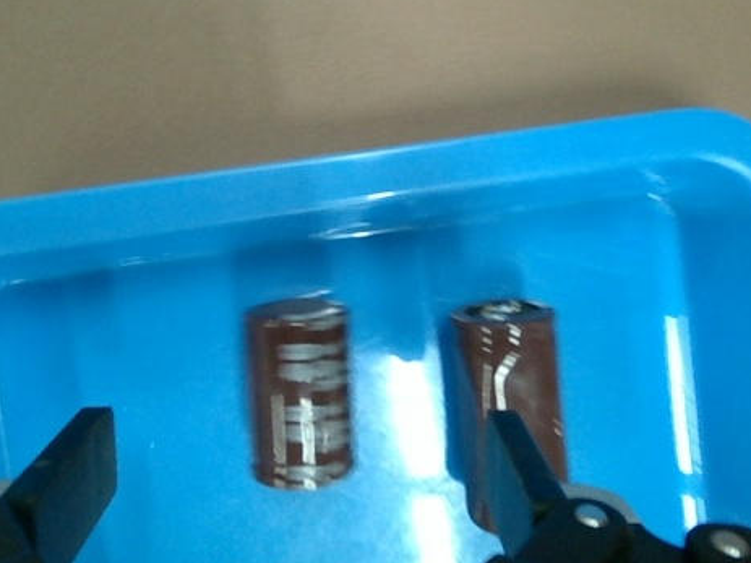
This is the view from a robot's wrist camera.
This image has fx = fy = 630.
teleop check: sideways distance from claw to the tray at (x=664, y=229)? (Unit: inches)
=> About 4.4 inches right.
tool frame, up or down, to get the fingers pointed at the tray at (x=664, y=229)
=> It's up in the gripper's frame.
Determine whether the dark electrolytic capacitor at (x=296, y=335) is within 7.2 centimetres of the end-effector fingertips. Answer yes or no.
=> Yes.
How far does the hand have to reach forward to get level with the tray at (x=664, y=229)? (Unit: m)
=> It's 0.038 metres.
